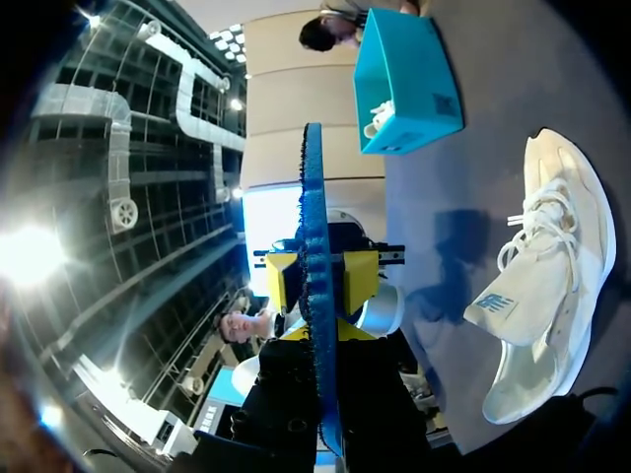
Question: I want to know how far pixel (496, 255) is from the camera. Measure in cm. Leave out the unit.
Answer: 24.7

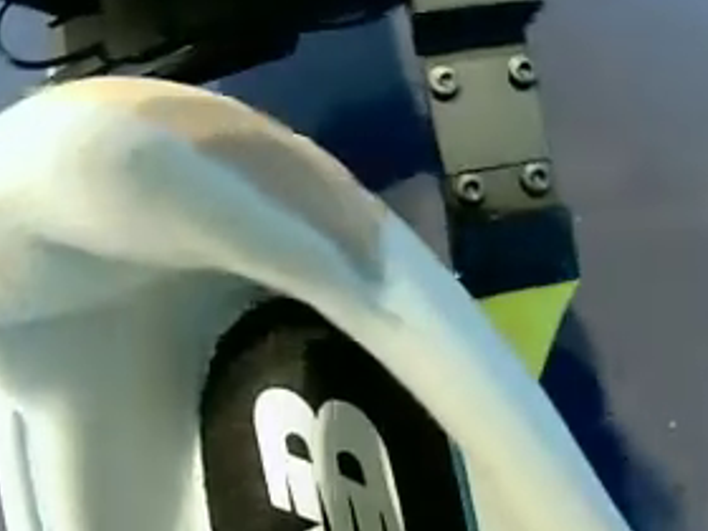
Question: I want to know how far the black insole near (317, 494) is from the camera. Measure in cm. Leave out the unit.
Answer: 10.7

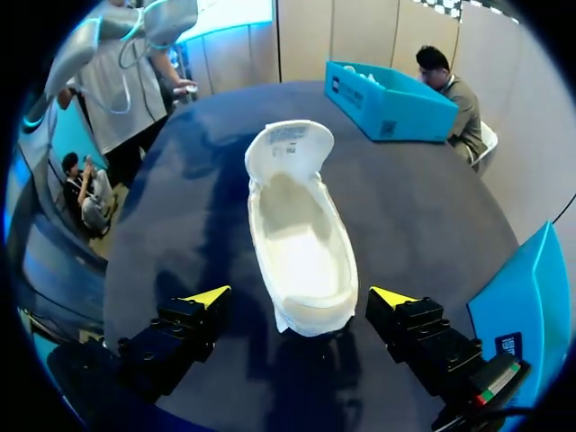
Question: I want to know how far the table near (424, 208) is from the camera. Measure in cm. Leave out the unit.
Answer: 30.0

